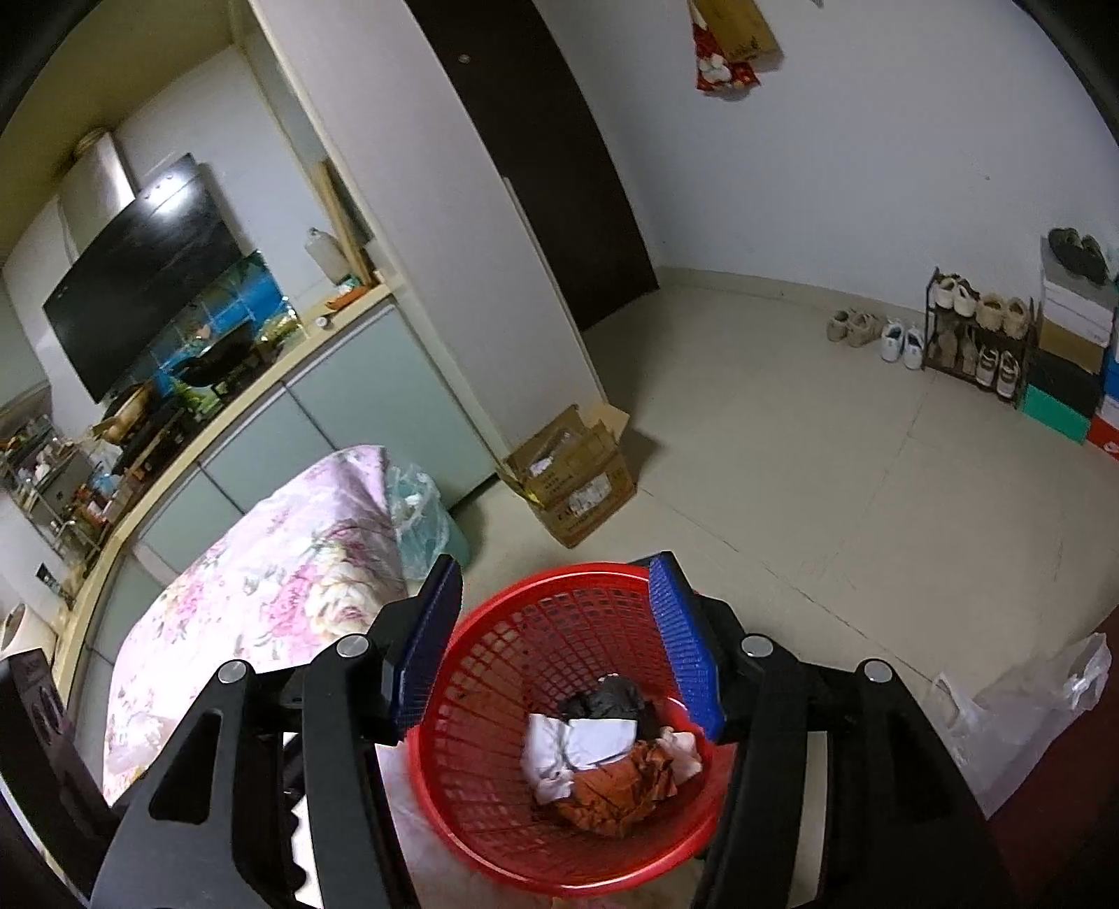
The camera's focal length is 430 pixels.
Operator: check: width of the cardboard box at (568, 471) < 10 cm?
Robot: no
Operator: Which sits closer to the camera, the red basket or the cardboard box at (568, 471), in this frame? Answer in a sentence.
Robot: Of the red basket and the cardboard box at (568, 471), the shallower in depth is the red basket.
